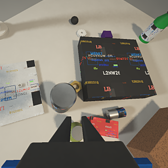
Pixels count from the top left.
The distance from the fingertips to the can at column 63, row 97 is 123 mm.
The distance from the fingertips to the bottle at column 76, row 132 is 129 mm.
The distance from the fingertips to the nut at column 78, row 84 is 256 mm.
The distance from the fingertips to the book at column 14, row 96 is 286 mm.
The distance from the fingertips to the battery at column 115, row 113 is 259 mm.
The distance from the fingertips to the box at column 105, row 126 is 216 mm.
